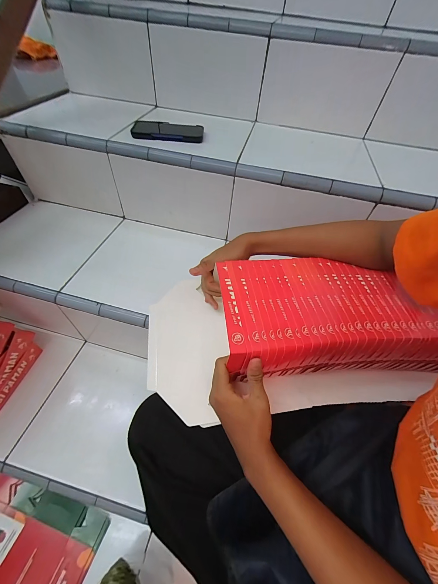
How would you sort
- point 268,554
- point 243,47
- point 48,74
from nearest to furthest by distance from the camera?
point 268,554
point 243,47
point 48,74

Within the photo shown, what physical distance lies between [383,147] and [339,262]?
0.451 metres

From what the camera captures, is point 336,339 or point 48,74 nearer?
point 336,339

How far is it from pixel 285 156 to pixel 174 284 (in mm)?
457

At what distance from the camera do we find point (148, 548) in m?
0.520

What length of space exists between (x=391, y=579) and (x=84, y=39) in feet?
3.849

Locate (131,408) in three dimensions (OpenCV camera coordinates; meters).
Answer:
(-0.200, 0.266, 0.534)

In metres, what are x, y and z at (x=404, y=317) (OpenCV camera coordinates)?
(0.290, 0.040, 0.365)

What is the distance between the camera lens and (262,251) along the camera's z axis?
17.98 inches

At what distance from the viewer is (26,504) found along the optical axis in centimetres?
54.8

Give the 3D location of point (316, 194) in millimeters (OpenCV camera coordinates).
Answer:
(205, -205, 489)

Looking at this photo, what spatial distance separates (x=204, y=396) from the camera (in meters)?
0.386

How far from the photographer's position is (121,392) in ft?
1.827

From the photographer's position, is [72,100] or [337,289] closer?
[337,289]

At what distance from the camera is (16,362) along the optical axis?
51.7 centimetres

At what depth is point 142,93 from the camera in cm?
74.9

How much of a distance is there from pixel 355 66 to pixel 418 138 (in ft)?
0.809

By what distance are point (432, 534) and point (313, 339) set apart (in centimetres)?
22.0

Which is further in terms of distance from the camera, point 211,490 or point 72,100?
point 72,100

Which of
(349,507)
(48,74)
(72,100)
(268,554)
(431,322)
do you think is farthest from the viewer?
(48,74)

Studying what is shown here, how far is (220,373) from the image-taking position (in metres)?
0.334

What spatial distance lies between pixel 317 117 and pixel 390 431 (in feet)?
2.421

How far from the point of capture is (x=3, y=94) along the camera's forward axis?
1.008m
